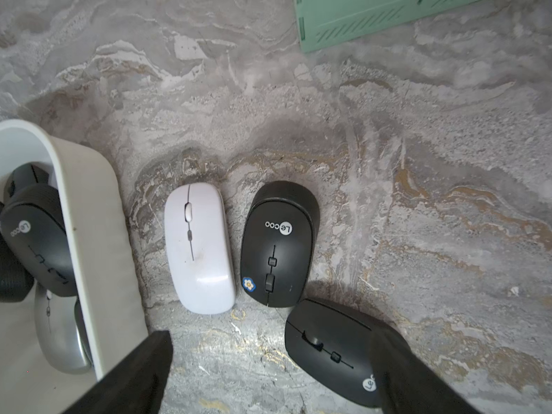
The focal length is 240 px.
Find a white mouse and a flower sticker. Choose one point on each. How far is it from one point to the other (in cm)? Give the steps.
White mouse: at (198, 249), depth ≈ 19.9 cm
Flower sticker: at (249, 284), depth ≈ 20.0 cm
Difference in the image plane ≈ 5.2 cm
Depth difference = 20.0 - 19.9 = 0.1 cm
Total distance = √(difference in the image plane² + depth difference²) = √(5.2² + 0.1²) = 5.2 cm
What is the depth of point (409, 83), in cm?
18.4
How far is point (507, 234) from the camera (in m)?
0.18
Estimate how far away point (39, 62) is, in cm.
25.7
